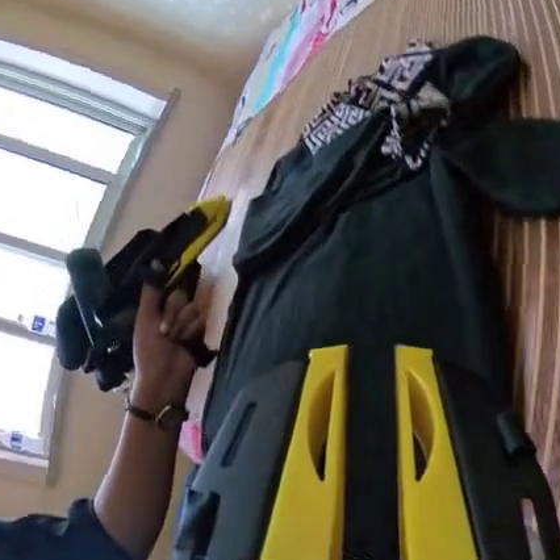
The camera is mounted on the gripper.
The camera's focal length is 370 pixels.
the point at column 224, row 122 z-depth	1.779 metres
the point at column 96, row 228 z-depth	1.622 metres
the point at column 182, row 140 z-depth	1.697 metres
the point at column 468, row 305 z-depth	0.191 metres
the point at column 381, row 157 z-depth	0.339 metres
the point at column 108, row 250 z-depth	1.497 metres
